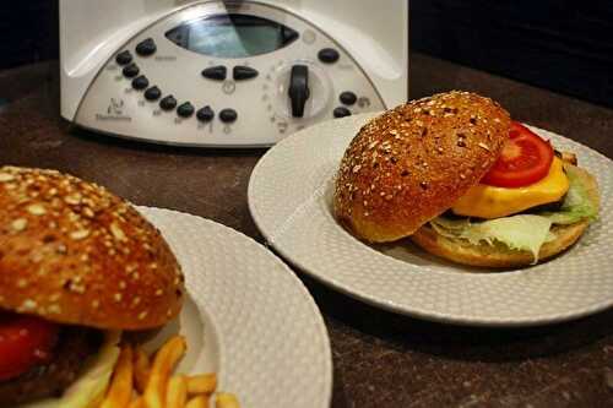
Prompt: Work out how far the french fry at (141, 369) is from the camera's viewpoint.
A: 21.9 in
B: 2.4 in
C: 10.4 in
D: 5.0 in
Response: A: 21.9 in

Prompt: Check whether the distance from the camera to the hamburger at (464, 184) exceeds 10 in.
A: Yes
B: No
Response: A: Yes

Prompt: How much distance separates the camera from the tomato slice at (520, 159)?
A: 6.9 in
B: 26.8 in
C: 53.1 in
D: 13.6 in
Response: B: 26.8 in

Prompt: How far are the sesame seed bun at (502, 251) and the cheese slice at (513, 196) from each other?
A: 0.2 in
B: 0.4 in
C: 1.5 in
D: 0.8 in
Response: C: 1.5 in

